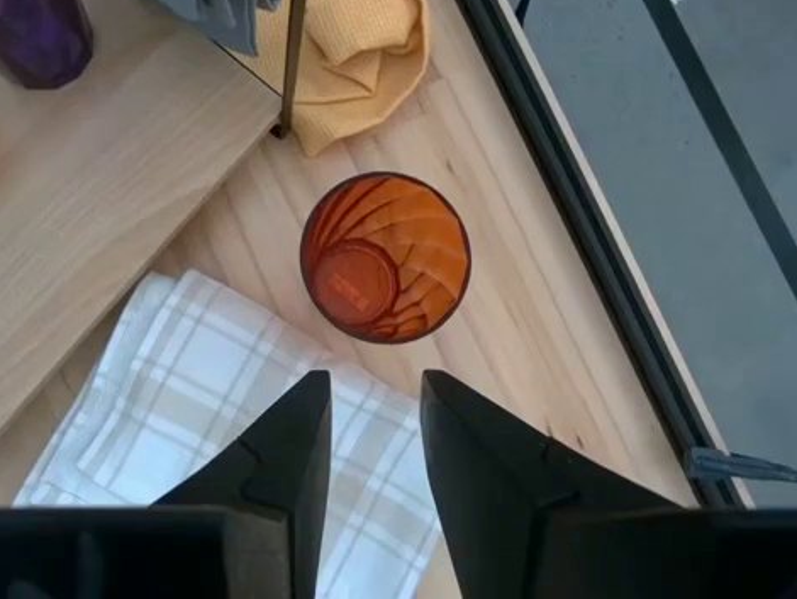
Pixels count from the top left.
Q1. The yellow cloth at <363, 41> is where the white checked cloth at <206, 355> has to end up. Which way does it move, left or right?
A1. Right

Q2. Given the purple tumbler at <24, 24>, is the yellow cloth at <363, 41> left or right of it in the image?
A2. Right

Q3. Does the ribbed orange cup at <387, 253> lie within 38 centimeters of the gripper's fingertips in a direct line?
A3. Yes

